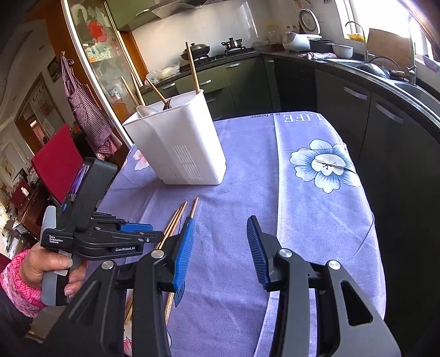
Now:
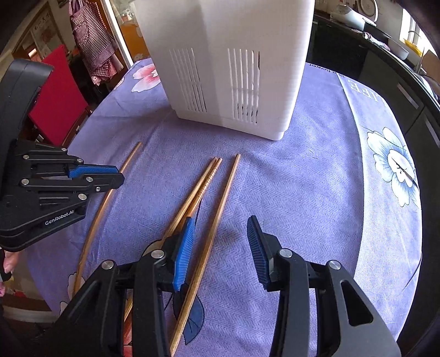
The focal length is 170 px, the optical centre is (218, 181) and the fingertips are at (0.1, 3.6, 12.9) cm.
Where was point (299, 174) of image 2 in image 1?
[231, 198]
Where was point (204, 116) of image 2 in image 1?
[177, 180]
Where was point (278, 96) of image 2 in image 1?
[202, 162]
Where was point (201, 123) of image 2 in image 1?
[177, 185]
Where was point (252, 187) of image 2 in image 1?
[205, 212]
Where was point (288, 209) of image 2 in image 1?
[224, 218]
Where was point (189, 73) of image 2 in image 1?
[162, 160]
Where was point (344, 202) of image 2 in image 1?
[264, 206]
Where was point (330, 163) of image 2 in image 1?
[253, 186]
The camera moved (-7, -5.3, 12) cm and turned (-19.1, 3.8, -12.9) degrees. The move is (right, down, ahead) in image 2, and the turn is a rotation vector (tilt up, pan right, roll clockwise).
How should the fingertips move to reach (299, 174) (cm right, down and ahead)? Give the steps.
Same point in image 1: (231, 198)
Lens distortion: too large to triangulate
Estimated depth ≈ 14.6 cm
Right of the camera ≈ 7.5 cm
Down from the camera ≈ -0.7 cm
Offset = (right, down, depth) - fingertips = (7.5, -0.7, 14.6) - (0.1, 3.6, 12.9) = (7.4, -4.3, 1.7) cm
Would closing now pinch that exact spot? no
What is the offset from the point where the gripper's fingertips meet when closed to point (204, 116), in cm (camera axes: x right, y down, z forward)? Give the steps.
Same point in image 1: (177, 180)
Lens distortion: small
Without the rotation = (177, 180) rotated by (19.1, -3.8, 12.9) degrees = (170, 109)
Disparity in x = 170 - 204 = -34 px
Pixels from centre = 170 - 218 = -48 px
Depth = (focal length * move right - pixels from centre * move ahead) / disparity = (170 * (-7) - (-48) * 12) / (-34) = (-1190 - (-576)) / (-34) = -614 / (-34) = 18.1 cm
Right of the camera ≈ -1.6 cm
Down from the camera ≈ -7.3 cm
Offset = (right, down, depth) - fingertips = (-1.6, -7.3, 18.1) - (0.1, 3.6, 12.9) = (-1.7, -10.9, 5.2) cm
Would closing now pinch that exact spot? no
